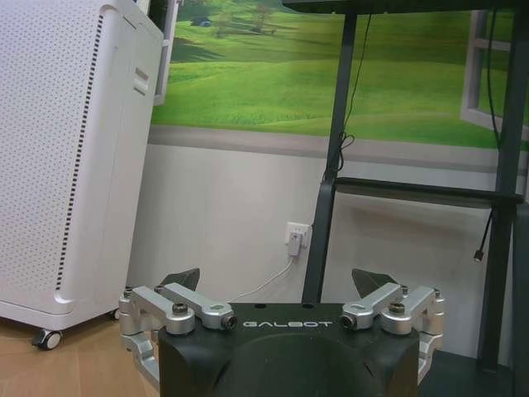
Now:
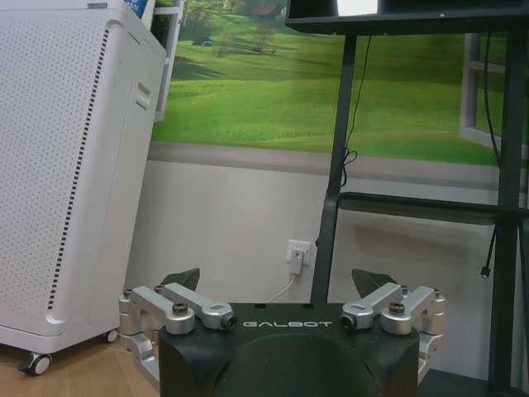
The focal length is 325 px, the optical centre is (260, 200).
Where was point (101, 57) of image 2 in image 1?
[96, 44]
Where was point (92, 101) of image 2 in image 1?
[89, 89]
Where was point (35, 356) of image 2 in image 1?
[46, 333]
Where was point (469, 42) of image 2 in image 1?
[476, 19]
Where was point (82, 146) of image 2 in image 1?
[81, 134]
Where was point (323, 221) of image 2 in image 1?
[318, 205]
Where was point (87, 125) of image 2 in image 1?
[85, 113]
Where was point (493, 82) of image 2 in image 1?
[498, 60]
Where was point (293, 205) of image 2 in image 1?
[292, 188]
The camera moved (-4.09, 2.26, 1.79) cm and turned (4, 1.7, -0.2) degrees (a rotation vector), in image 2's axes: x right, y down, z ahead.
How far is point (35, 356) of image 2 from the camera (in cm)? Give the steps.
Match in image 1: (46, 333)
Lens distortion: small
Corrected for the turn = (46, 333) rotated by (-4, -1.7, 0.2) degrees = (24, 363)
Disparity in x = 24 - 35 = -11 px
Pixels from centre = 24 - 260 = -236 px
Depth = (focal length * move right - pixels from centre * move ahead) / disparity = (325 * (-4.09) - (-236) * 1.79) / (-11) = (-1329.25 - (-422.44)) / (-11) = -906.81 / (-11) = 82.4 cm
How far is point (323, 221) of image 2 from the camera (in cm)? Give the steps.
Match in image 1: (318, 205)
Lens distortion: small
Corrected for the turn = (318, 205) rotated by (-4, -1.7, 0.2) degrees = (308, 228)
Disparity in x = 308 - 323 = -15 px
Pixels from centre = 308 - 260 = 48 px
Depth = (focal length * move right - pixels from centre * move ahead) / disparity = (325 * (-4.09) - 48 * 1.79) / (-15) = (-1329.25 - 85.92) / (-15) = -1415.17 / (-15) = 94.3 cm
